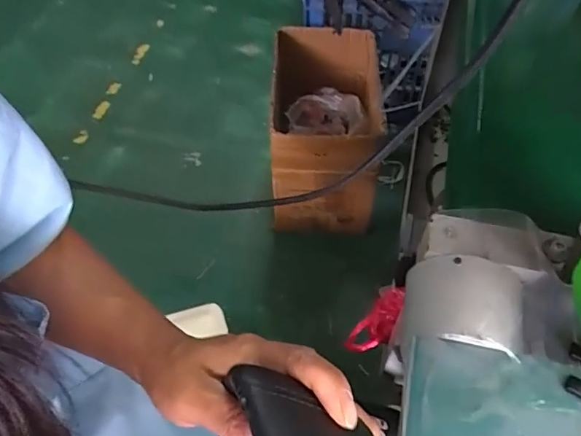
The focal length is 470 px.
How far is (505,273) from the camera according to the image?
0.364 meters

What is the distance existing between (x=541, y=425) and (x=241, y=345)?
0.675ft

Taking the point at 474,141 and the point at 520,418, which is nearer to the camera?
the point at 520,418

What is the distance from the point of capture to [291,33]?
1388 mm

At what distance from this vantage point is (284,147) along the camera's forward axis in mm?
1051

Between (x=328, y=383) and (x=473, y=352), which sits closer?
(x=328, y=383)

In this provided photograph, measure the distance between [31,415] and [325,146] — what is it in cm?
84.0

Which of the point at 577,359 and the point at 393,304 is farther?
the point at 393,304

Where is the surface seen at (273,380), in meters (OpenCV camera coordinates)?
(-0.008, 0.078, 0.225)

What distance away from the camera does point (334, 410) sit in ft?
0.688

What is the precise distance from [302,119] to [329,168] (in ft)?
1.092

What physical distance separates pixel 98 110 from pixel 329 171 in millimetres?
1044

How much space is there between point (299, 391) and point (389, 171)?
4.500 feet

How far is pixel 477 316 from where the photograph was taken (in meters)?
0.335

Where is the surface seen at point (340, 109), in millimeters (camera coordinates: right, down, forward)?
(132, -284, 1215)

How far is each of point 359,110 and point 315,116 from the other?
144mm

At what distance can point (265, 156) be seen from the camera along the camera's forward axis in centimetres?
163.9

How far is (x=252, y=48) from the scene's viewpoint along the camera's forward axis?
196.0 centimetres

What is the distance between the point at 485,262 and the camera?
0.363m

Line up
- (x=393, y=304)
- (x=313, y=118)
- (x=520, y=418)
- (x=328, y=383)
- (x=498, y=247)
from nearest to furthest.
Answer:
(x=328, y=383)
(x=520, y=418)
(x=498, y=247)
(x=393, y=304)
(x=313, y=118)

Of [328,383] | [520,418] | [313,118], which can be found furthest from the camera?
[313,118]

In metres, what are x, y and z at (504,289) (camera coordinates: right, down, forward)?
(0.168, 0.056, 0.358)

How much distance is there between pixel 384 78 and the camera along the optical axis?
1751mm
